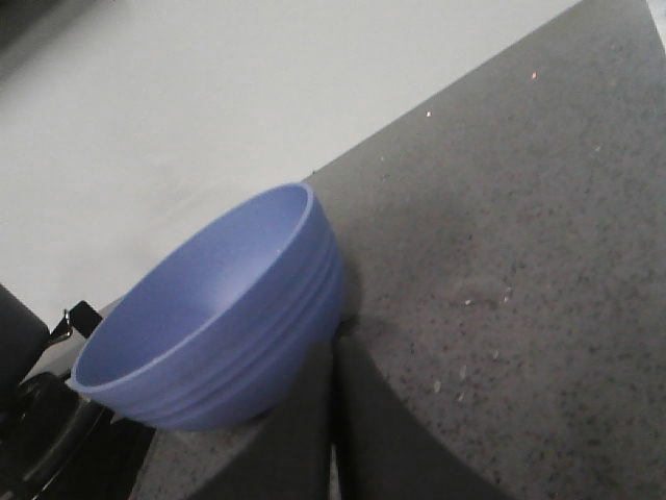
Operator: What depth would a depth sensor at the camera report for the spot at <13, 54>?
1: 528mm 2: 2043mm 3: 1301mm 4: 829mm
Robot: 1
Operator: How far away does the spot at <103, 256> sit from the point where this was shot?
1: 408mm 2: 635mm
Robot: 2
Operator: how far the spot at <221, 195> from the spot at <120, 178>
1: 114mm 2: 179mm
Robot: 1
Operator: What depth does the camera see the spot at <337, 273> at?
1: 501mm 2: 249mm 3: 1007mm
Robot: 2
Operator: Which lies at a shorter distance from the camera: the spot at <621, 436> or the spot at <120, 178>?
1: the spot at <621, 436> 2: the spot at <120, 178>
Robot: 1
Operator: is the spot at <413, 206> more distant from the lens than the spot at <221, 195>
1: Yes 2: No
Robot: 2
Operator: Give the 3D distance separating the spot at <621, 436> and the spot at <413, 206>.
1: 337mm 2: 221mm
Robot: 2
